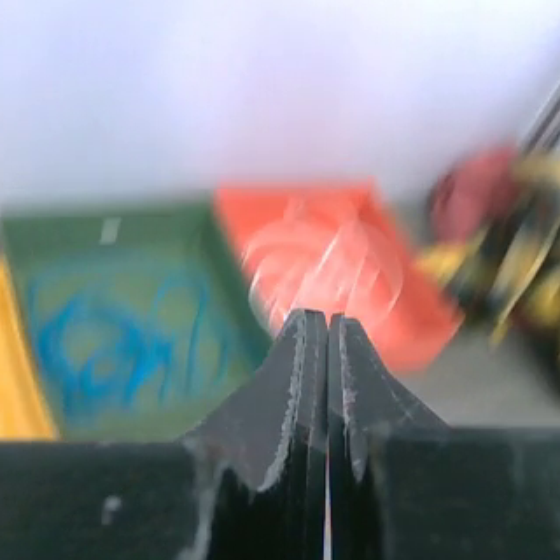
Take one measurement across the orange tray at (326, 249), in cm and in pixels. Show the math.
Real size ≈ 21.3 cm
Edge pixels: (274, 188), (396, 370)
Apparent size = √((396 − 274)² + (370 − 188)²) = 219 px
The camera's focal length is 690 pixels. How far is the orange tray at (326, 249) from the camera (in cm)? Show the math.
Depth = focal length × real size ÷ apparent size = 690 × 21.3 ÷ 219 = 67.1 cm
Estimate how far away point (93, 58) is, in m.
0.52
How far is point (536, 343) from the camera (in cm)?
75.9
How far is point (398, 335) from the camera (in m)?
0.69
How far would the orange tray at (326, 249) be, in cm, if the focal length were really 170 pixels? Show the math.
Depth = focal length × real size ÷ apparent size = 170 × 21.3 ÷ 219 = 16.5 cm
